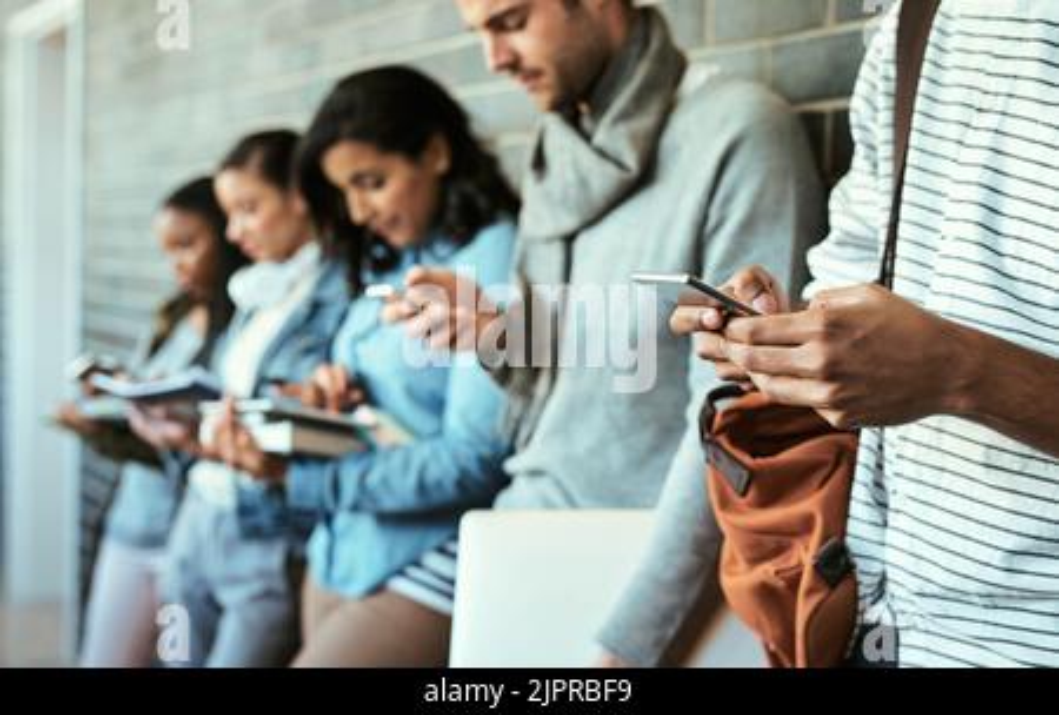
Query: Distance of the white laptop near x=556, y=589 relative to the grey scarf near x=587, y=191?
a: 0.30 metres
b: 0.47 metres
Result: b
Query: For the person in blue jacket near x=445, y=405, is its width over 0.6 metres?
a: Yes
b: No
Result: b
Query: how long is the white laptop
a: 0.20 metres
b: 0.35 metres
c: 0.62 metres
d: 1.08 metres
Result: b
